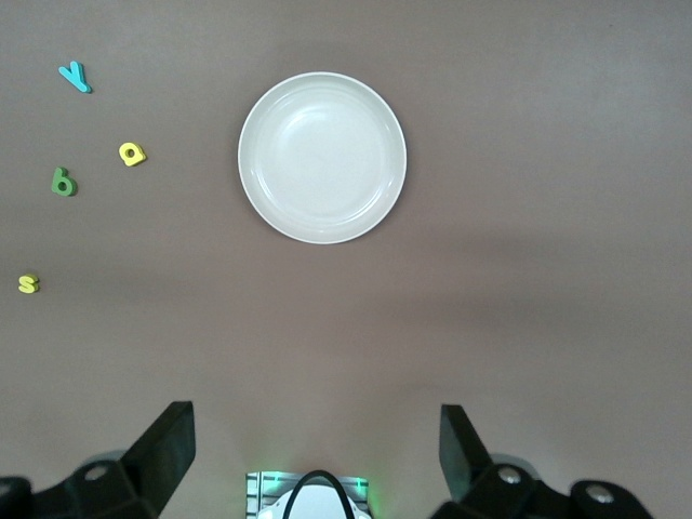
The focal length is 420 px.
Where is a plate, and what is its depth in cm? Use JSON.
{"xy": [322, 145], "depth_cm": 50.7}
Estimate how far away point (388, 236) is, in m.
0.546
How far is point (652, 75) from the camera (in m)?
0.489
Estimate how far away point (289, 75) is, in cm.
48.6
